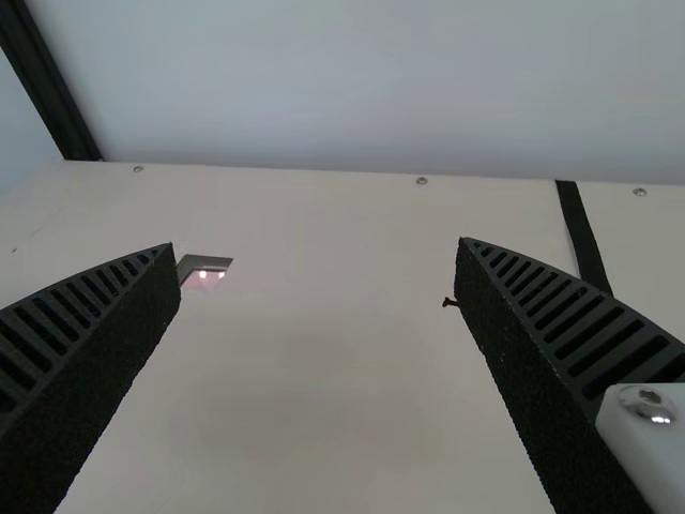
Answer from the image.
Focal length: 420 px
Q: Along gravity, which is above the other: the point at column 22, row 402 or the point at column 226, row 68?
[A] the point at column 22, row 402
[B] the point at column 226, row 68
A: A
